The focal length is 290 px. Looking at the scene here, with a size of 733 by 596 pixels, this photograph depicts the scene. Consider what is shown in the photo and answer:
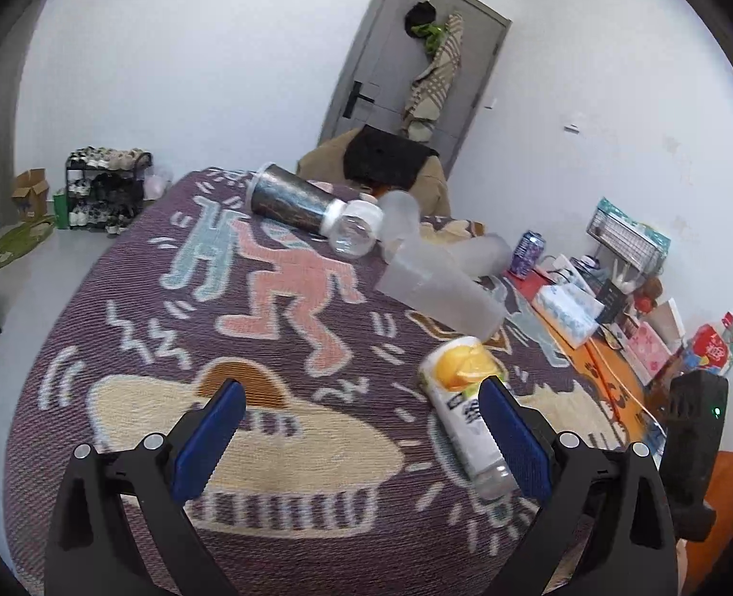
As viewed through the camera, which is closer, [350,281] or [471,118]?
[350,281]

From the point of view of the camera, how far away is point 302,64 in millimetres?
1233

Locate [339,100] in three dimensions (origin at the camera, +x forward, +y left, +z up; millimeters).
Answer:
(1412, 153, 1143)

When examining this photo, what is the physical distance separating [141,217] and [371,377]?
34.5cm

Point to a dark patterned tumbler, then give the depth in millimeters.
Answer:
(289, 202), 399 millimeters

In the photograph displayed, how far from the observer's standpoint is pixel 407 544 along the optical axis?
0.464ft

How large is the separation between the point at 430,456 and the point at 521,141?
1.570m

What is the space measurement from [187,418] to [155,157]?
6.464 ft

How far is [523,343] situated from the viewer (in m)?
0.398

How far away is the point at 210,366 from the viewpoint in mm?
202

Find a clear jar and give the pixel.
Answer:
(356,226)

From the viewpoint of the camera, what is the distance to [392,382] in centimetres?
25.8

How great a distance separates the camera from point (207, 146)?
139.3cm

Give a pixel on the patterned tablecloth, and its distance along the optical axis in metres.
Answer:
(137, 374), 0.164 metres

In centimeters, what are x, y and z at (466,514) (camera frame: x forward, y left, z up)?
(16.9, -7.7, -16.4)

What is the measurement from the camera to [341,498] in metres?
0.158

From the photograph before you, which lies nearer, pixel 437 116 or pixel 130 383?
pixel 130 383

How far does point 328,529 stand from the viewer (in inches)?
5.45

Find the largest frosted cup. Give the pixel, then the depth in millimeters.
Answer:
[437, 293], 334 millimeters

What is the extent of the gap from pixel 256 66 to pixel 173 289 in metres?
1.636

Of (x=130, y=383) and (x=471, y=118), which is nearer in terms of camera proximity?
(x=130, y=383)
